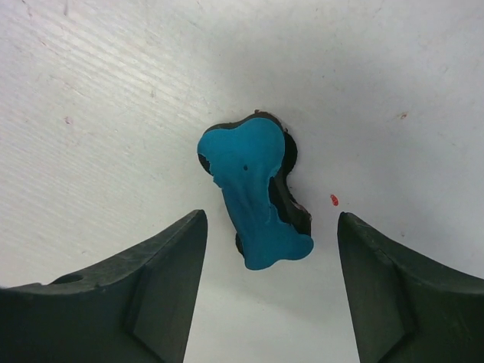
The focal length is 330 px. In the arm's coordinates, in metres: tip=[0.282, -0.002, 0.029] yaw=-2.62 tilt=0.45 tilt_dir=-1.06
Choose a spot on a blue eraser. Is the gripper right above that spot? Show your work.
Blue eraser: pixel (256, 191)
Where the gripper would land: (271, 219)
Gap right in the image ≈ -0.007 m
Gap up in the image ≈ 0.014 m
Image right, in the arm's axes = (cos(yaw), sin(yaw)) = (cos(-2.62), sin(-2.62)) = (-0.867, -0.498)
Image up, in the arm's axes = (-sin(yaw), cos(yaw)) = (0.498, -0.867)
Move = gap right × image right + gap up × image up = -0.007 × (-0.867, -0.498) + 0.014 × (0.498, -0.867) = (0.013, -0.009) m
New position = tip + move = (0.282, -0.002) + (0.013, -0.009) = (0.295, -0.011) m
Distance to move = √(0.013² + (-0.009)²) = 0.016 m
Lined up (within 0.02 m)? 0.016 < 0.02, so yes
